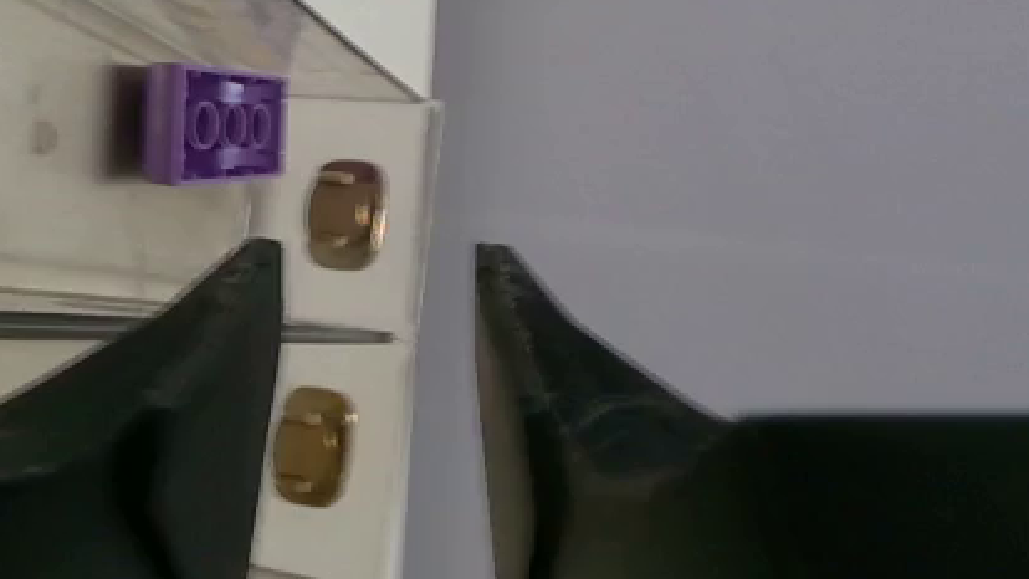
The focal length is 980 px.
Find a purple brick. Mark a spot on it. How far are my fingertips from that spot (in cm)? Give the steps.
Where the fingertips would meet: pixel (376, 263), depth ≈ 14.9 cm
Purple brick: pixel (212, 120), depth ≈ 26.6 cm
Forward = object depth − fingertip depth = 26.6 − 14.9 = 11.7 cm
Right of the fingertips ≈ -4.9 cm
Down from the fingertips ≈ -2.6 cm
Distance = √(forward² + right² + down²) = √(11.7² + (-4.9)² + (-2.6)²) = 12.9 cm
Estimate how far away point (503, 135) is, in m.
0.590
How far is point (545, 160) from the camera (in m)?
0.583
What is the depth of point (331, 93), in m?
0.326
